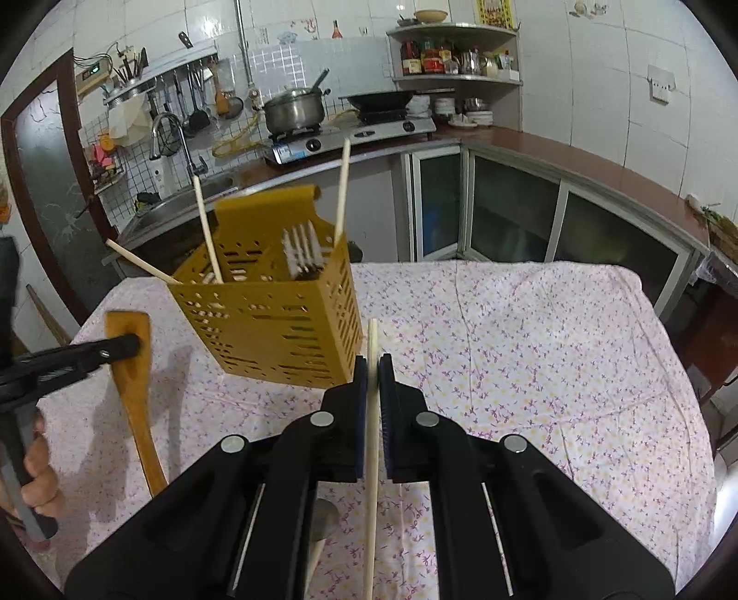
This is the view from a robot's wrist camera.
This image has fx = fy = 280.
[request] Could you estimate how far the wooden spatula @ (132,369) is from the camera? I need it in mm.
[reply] ~147 millimetres
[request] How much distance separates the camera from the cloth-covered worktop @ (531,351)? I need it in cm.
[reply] ~25.3 centimetres
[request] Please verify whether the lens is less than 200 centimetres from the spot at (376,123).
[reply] Yes
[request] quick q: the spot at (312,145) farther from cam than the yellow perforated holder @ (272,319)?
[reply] Yes
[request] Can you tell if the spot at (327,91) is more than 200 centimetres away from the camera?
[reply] No
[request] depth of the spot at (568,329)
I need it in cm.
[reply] ~26.4 centimetres
